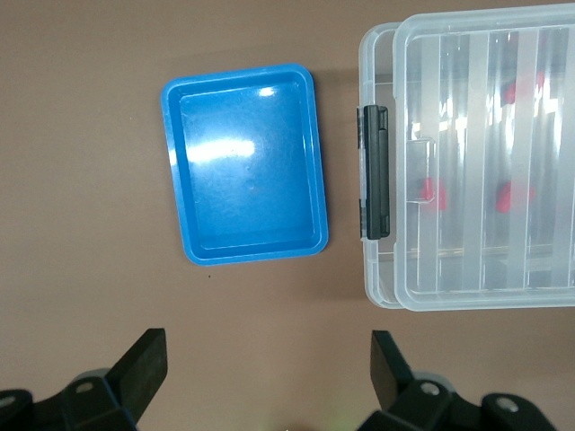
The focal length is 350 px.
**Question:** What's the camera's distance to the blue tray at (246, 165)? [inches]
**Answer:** Looks like 25.0 in.

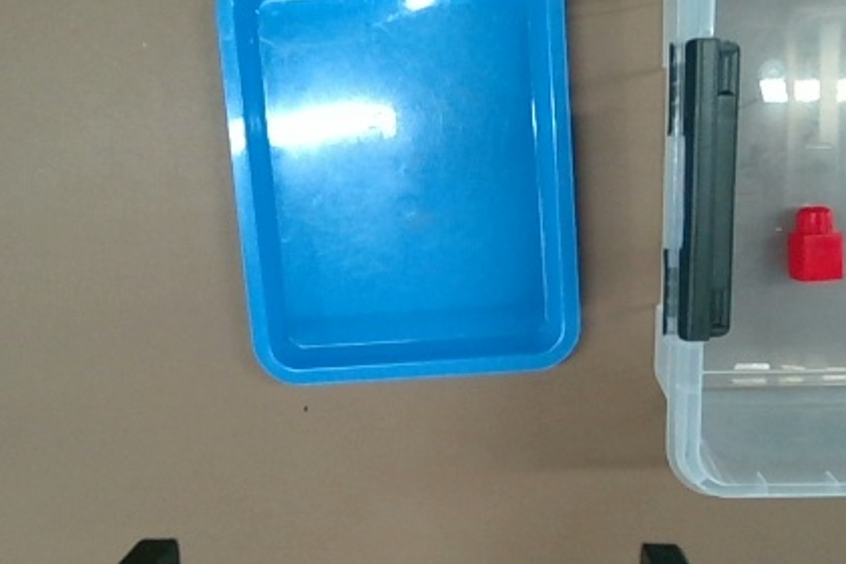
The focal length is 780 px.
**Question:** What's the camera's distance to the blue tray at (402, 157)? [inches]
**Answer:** Looks like 24.8 in.

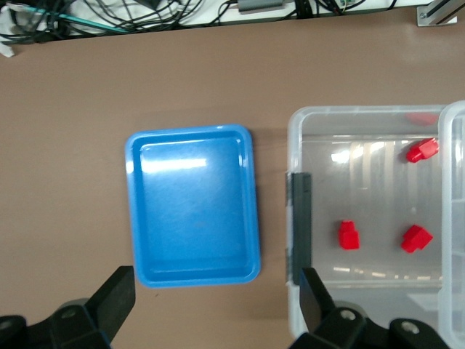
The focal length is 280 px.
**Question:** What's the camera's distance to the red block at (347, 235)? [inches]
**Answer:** Looks like 22.5 in.

